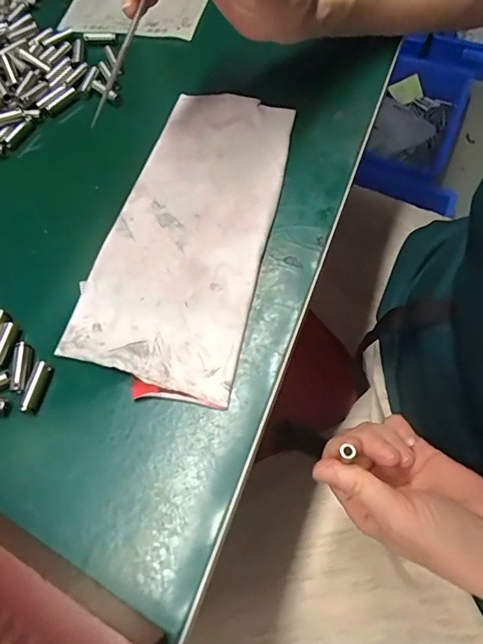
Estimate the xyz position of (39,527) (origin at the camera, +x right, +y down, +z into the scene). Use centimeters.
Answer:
(-8.7, 8.8, 19.9)

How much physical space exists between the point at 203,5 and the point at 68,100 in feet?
0.424

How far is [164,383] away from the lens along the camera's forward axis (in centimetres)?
21.8

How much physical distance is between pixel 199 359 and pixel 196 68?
21.9 cm

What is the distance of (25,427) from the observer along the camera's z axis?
0.217m

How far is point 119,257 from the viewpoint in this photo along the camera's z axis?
0.247 m

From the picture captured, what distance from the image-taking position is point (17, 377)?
8.63 inches

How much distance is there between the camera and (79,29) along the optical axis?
331 mm

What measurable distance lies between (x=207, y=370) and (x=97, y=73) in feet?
0.747

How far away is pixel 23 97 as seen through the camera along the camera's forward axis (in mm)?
290

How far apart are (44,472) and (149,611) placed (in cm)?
7.6

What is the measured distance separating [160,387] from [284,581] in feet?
0.798

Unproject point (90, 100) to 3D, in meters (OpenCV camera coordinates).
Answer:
(-0.103, -0.152, 0.307)

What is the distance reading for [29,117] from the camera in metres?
0.293

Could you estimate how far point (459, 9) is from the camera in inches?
11.80

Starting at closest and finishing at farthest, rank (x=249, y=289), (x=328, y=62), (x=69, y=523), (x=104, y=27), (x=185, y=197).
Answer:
1. (x=69, y=523)
2. (x=249, y=289)
3. (x=185, y=197)
4. (x=328, y=62)
5. (x=104, y=27)

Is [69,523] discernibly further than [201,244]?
No

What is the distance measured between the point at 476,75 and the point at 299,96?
123.6 centimetres

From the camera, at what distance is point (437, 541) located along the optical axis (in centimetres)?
23.8

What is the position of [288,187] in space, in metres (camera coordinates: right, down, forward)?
(0.027, -0.077, 0.262)

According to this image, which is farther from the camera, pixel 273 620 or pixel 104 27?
pixel 273 620

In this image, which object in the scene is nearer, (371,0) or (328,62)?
(371,0)

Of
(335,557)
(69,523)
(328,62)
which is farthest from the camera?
(335,557)
